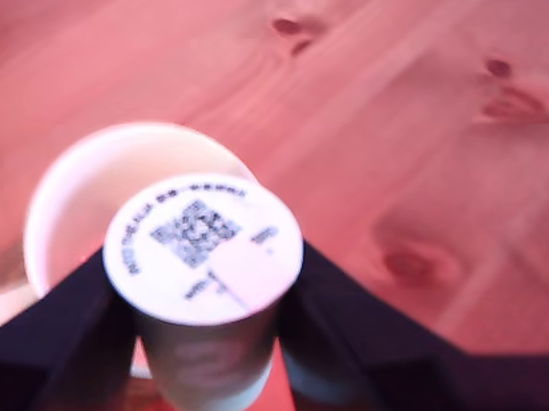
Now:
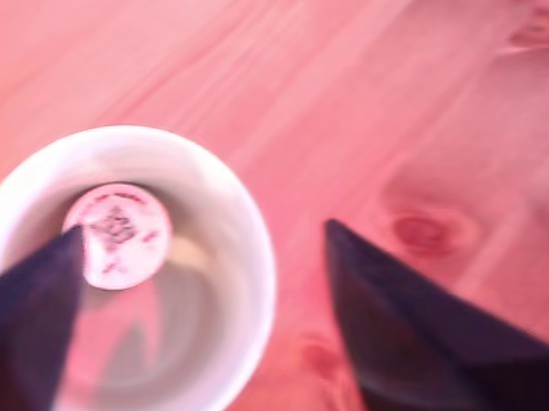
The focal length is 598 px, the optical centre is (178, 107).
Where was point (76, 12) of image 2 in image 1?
[112, 65]
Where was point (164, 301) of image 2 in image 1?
hidden
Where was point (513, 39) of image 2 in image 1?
[486, 111]
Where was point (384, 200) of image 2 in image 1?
[375, 236]
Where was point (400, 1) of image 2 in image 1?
[387, 75]
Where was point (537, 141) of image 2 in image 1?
[510, 196]
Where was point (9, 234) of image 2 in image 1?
[62, 202]
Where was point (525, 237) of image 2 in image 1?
[503, 276]
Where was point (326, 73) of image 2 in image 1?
[323, 128]
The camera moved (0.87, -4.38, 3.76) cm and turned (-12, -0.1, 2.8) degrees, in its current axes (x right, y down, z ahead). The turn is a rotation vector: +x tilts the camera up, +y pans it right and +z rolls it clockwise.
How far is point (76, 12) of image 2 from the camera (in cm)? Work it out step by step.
Match in image 1: (112, 65)
Lens distortion: small
Without the rotation = (112, 65) rotated by (12, 0.1, -2.8) degrees = (105, -61)
Parallax in y = -61 - 12 = -73 px
Pixels from centre = -61 - 107 = -168 px
Depth = (focal length × move down - pixels from centre × move ahead) / parallax = (598 × (-4.38) - (-168) × 3.76) / (-73) = (-2619.24 - (-631.68)) / (-73) = -1987.56 / (-73) = 27.2 cm
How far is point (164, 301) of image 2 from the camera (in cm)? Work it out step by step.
Match in image 1: hidden, so can't triangulate
Estimated depth ≈ 22.6 cm
